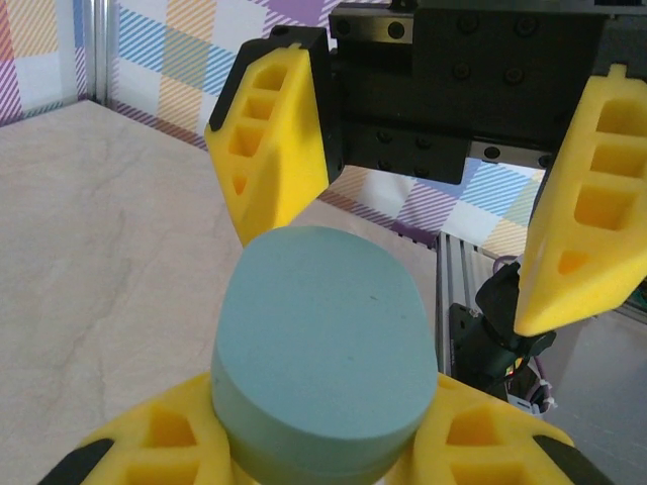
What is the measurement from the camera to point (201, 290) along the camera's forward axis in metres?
0.474

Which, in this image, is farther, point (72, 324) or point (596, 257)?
point (72, 324)

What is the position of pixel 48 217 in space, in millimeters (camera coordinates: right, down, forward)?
(-332, -32, 484)

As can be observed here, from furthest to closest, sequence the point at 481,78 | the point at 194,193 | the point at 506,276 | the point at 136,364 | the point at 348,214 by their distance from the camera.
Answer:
the point at 348,214
the point at 194,193
the point at 506,276
the point at 136,364
the point at 481,78

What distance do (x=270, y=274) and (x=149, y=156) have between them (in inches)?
26.07

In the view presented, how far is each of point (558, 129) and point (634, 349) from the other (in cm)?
75.1

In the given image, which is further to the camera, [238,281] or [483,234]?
[483,234]

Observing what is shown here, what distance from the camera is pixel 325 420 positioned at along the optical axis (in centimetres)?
5.4

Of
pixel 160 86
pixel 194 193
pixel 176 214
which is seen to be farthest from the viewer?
pixel 160 86

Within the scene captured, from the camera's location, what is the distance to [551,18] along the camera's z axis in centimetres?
10.9

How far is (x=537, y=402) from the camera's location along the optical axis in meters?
0.512

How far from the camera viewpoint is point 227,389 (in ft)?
0.193

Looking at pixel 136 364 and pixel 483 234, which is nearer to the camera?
pixel 136 364

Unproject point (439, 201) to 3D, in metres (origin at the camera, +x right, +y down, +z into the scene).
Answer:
(0.232, -0.081, 0.758)

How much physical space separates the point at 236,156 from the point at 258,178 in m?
0.011

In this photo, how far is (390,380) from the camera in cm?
6.1

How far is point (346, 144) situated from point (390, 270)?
0.330 feet

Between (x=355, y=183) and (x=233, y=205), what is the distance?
2.240ft

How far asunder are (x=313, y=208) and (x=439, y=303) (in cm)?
26.4

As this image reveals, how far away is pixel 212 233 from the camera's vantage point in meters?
0.560

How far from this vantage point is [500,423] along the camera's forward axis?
0.065 m

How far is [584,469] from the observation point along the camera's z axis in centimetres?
5.4

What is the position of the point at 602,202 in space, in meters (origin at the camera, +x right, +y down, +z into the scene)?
(0.064, -0.009, 0.088)
